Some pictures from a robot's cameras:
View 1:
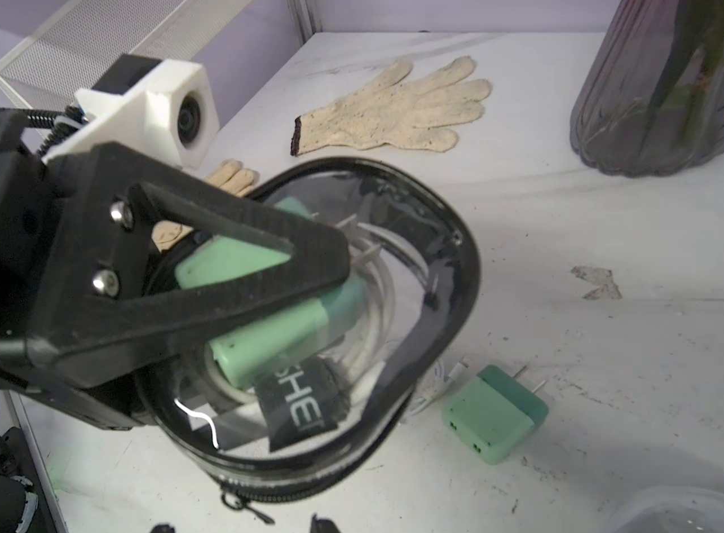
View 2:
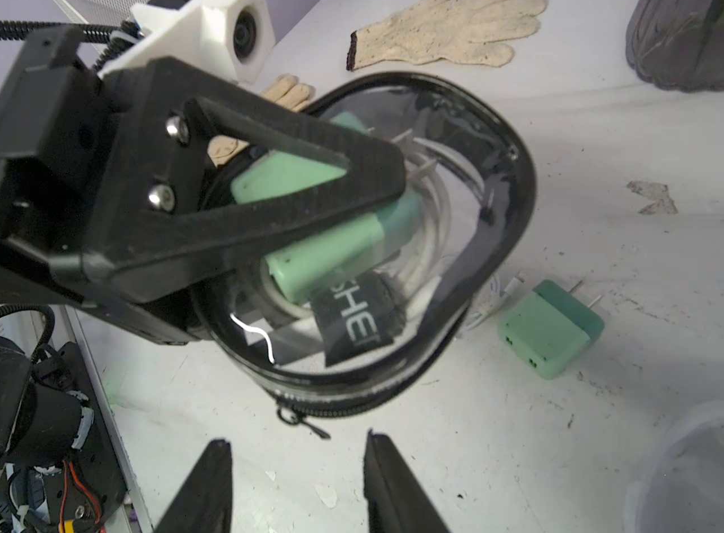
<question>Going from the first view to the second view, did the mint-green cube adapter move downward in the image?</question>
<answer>no</answer>
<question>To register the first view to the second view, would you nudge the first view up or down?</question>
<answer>up</answer>
